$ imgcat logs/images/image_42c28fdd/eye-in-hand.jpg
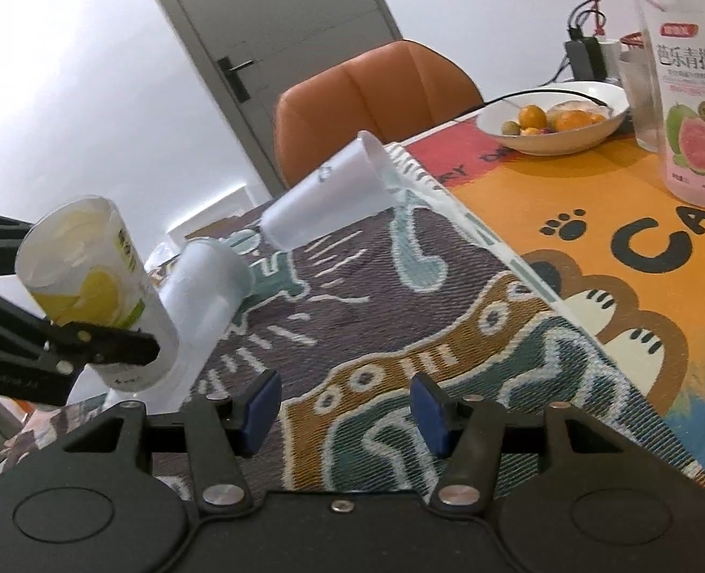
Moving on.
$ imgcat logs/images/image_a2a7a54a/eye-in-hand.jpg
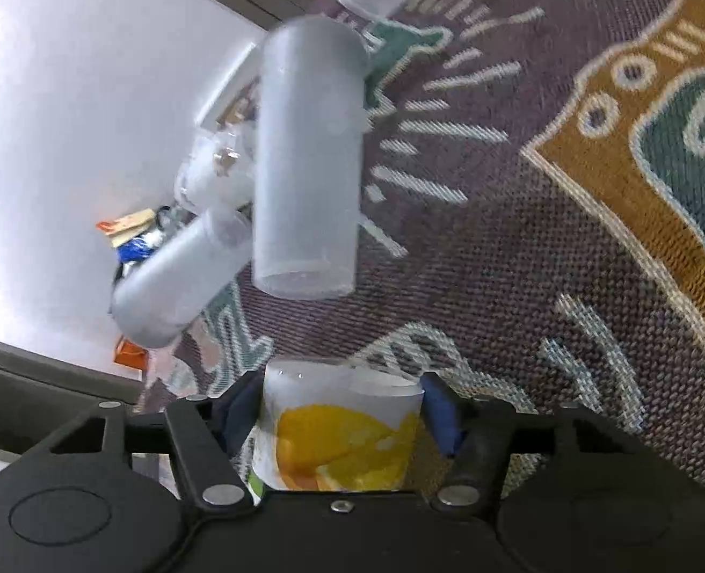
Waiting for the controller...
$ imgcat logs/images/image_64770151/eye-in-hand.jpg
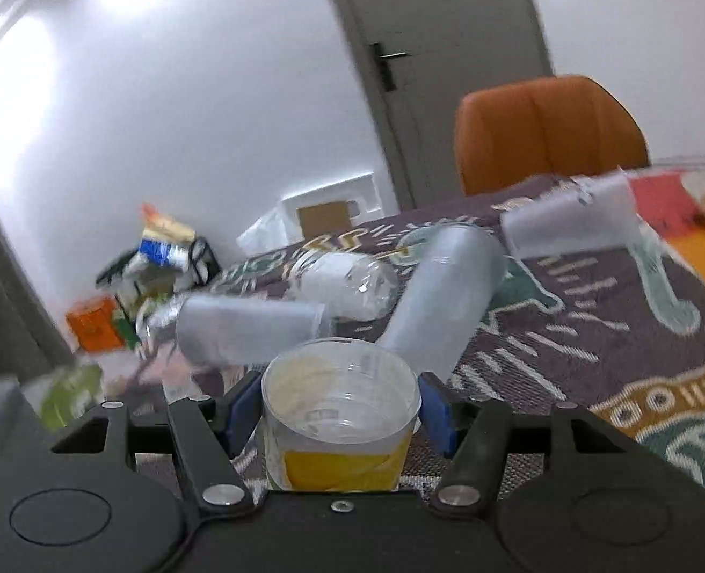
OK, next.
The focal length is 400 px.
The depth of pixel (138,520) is 1.8 in.
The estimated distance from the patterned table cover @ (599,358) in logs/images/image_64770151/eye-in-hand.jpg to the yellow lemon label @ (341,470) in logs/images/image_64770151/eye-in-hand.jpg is 9.7 in.
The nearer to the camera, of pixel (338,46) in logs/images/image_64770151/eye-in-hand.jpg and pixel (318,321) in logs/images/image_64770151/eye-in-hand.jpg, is pixel (318,321) in logs/images/image_64770151/eye-in-hand.jpg.
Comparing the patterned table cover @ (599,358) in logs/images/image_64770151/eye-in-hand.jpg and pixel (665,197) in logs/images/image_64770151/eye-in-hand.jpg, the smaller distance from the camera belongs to the patterned table cover @ (599,358) in logs/images/image_64770151/eye-in-hand.jpg.
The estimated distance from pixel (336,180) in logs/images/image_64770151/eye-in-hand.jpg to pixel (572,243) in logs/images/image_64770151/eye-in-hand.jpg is 60.4 in.
